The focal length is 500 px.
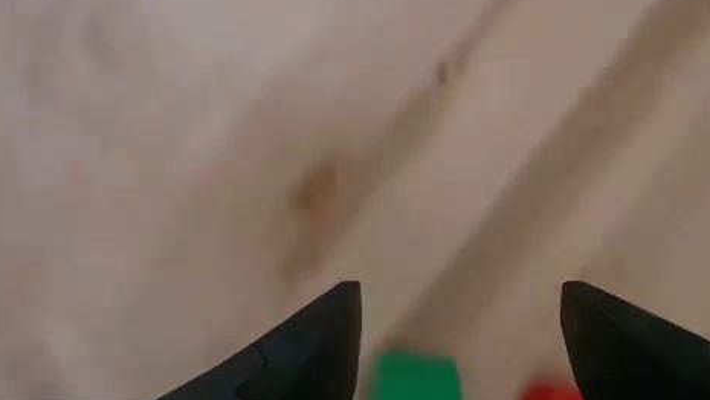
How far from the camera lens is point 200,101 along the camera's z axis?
15.3 cm

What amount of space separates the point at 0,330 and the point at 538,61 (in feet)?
0.619

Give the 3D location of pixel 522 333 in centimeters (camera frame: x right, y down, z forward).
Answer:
(6.4, 5.1, 18.2)

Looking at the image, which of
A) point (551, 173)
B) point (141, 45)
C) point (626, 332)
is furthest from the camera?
point (551, 173)

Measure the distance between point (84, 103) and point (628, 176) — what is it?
18.1cm

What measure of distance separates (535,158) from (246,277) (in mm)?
106

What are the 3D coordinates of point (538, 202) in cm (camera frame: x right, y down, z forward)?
(6.6, 0.1, 17.3)

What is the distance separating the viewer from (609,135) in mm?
172

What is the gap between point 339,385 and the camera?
3.39 inches

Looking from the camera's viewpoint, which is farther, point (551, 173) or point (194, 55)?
point (551, 173)

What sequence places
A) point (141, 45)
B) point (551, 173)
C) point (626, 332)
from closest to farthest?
point (626, 332), point (141, 45), point (551, 173)

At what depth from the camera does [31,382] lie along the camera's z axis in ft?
0.531

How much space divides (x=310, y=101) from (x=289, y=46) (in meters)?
0.017

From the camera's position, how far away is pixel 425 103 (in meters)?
0.162

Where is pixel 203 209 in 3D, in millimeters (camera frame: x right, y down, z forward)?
(-46, 3, 159)

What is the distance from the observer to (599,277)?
182 mm

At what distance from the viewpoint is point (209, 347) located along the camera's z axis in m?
0.167

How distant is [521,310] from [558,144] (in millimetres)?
63

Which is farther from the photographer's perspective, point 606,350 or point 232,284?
point 232,284

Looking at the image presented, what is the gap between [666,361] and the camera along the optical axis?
0.062m

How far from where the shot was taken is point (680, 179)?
0.179 meters

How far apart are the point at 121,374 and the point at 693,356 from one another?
16.2 centimetres
